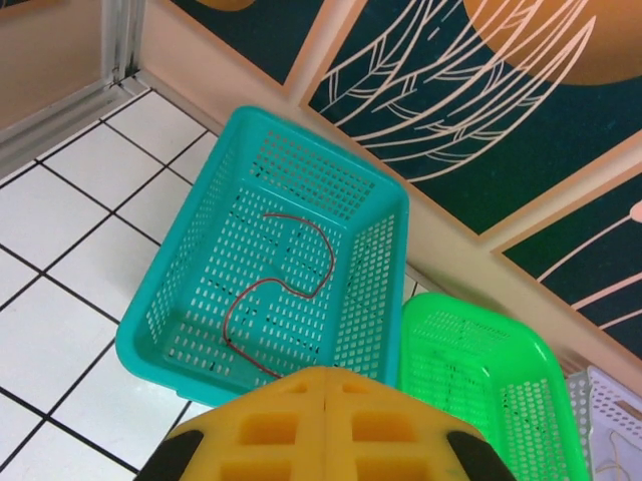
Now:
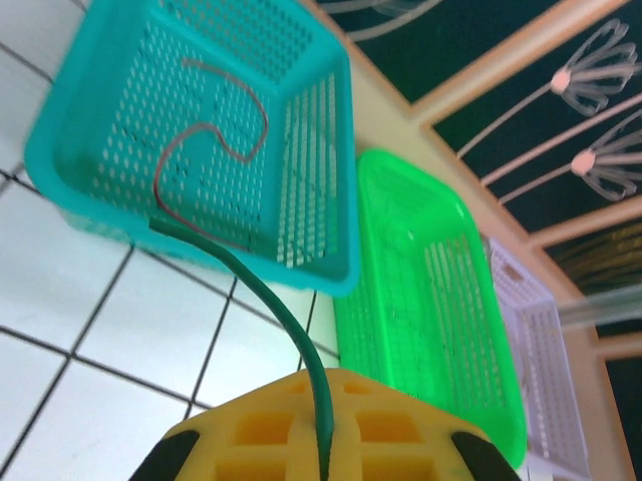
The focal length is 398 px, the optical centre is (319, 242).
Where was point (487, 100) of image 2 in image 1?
[558, 230]
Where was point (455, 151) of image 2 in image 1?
[534, 277]
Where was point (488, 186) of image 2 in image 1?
[581, 311]
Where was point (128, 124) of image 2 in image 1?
[214, 274]
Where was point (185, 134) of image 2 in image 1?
[258, 278]
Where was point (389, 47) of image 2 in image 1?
[448, 187]
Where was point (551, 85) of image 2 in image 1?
[629, 217]
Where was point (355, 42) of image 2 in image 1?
[415, 183]
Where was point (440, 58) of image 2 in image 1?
[500, 194]
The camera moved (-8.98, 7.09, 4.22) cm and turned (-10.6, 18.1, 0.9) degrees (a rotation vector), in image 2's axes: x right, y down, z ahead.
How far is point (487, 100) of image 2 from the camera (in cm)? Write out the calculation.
Same point in image 1: (558, 230)
Lens distortion: small
With the camera's turn undone = (558, 230) rotated by (10.6, -18.1, -0.9) degrees = (412, 158)
Parallax in x = 412 - 487 = -75 px
Pixels from centre = 412 - 319 = 93 px
Depth = (focal length * move right - pixels from centre * move ahead) / parallax = (398 * (-8.98) - 93 * 4.22) / (-75) = (-3574.04 - 392.46) / (-75) = -3966.5 / (-75) = 52.9 cm
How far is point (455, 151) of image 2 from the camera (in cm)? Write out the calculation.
Same point in image 1: (534, 277)
Lens distortion: small
With the camera's turn undone = (534, 277) rotated by (10.6, -18.1, -0.9) degrees = (391, 201)
Parallax in x = 391 - 455 = -64 px
Pixels from centre = 391 - 319 = 72 px
Depth = (focal length * move right - pixels from centre * move ahead) / parallax = (398 * (-8.98) - 72 * 4.22) / (-64) = (-3574.04 - 303.84) / (-64) = -3877.88 / (-64) = 60.6 cm
